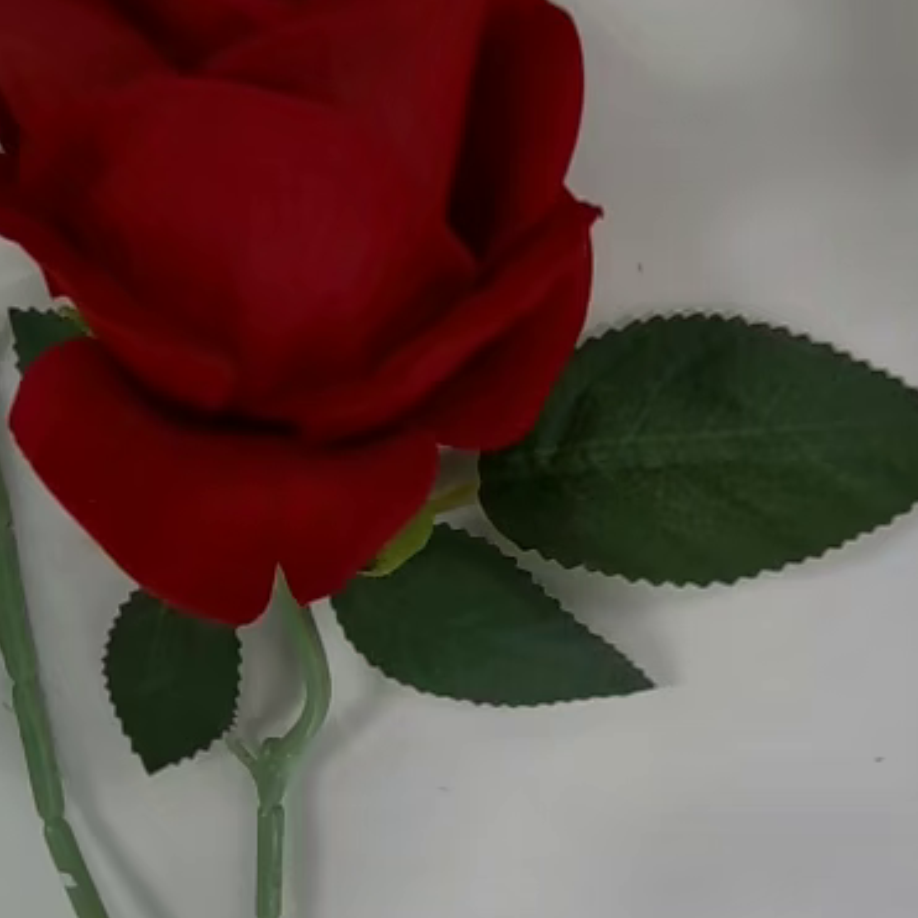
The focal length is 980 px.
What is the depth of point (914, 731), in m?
0.166
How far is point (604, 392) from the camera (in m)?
0.151
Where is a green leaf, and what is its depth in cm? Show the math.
Pixel: (679, 449)
Edges: (733, 320), (733, 580)
Size in pixels = 580 - 320 = 260 px
True size ~ 4.1 cm
Depth = focal length * true size / size in pixels = 980 * 4.1 / 260 = 15.5 cm
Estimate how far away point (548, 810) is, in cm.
18.8
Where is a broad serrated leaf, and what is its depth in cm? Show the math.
Pixel: (169, 684)
Edges: (104, 664), (234, 718)
Size in pixels = sqrt((234 - 104)**2 + (718 - 664)**2) = 141 px
True size ~ 2.9 cm
Depth = focal length * true size / size in pixels = 980 * 2.9 / 141 = 20.2 cm
